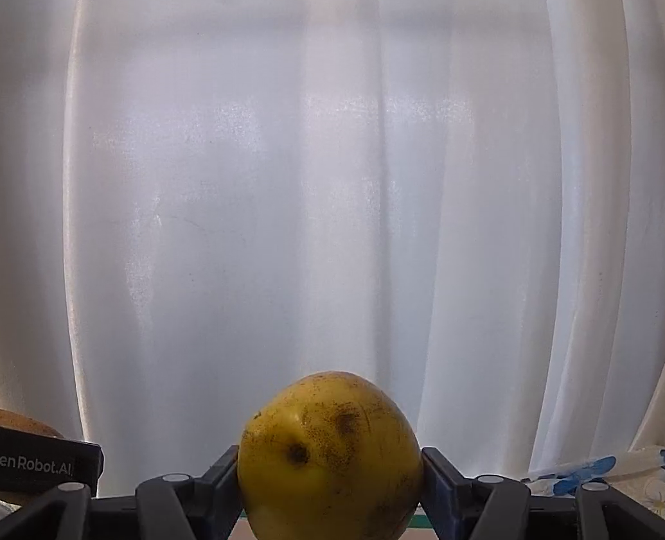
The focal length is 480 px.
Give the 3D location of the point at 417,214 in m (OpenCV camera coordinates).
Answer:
(0.077, -0.052, 0.431)

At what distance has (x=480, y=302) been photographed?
44.7cm

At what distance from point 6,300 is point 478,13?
530mm

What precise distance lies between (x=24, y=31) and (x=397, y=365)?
50.2 cm

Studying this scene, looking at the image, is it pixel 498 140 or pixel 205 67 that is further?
pixel 498 140

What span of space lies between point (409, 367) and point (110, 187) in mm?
327

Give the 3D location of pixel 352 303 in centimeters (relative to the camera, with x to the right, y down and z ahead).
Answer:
(1.8, 3.1, 44.0)

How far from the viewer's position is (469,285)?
0.445 m

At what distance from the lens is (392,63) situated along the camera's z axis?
40.1cm

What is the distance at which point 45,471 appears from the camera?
12.9 centimetres

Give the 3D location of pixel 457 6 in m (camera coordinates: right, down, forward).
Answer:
(0.115, -0.252, 0.391)

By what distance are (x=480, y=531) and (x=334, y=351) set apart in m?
0.384

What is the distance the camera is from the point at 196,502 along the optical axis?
0.292 feet

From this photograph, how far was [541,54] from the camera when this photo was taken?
392 mm

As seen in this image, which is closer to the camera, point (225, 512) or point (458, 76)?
point (225, 512)

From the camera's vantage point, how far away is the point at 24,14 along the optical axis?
348 mm

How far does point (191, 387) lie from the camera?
1.440 ft

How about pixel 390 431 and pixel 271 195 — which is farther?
pixel 271 195

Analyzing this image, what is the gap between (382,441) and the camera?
0.102 m

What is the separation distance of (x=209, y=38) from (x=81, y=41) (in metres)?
0.114

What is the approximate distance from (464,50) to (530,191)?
14.6cm
